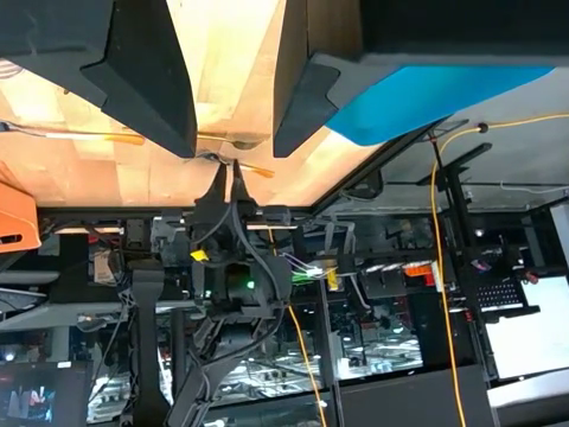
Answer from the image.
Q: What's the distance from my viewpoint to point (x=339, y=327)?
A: approximately 3.58m
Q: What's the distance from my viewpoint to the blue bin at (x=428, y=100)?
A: approximately 0.42m
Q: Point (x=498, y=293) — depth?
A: approximately 2.32m
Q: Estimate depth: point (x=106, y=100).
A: approximately 0.07m
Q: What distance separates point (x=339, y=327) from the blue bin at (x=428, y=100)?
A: approximately 3.40m
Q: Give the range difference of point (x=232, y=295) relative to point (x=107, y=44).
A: approximately 0.43m
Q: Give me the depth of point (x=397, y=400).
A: approximately 3.49m
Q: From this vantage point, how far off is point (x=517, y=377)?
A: approximately 3.57m
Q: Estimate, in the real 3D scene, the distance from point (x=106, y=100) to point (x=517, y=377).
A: approximately 4.39m
